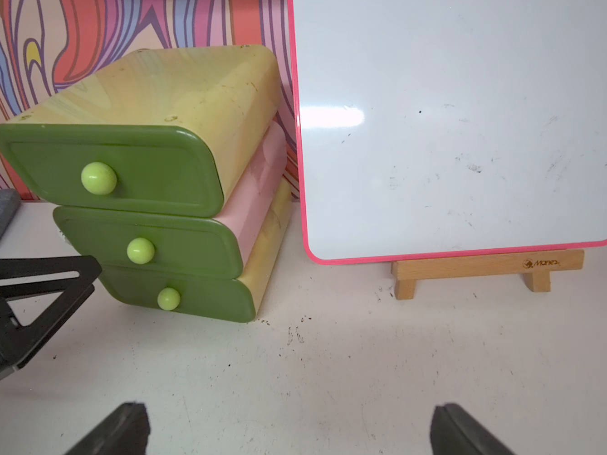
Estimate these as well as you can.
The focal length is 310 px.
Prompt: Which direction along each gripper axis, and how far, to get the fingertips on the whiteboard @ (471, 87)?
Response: 0.176 metres right, 0.086 metres up, 0.281 metres forward

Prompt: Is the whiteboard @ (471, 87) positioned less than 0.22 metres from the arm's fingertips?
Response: No

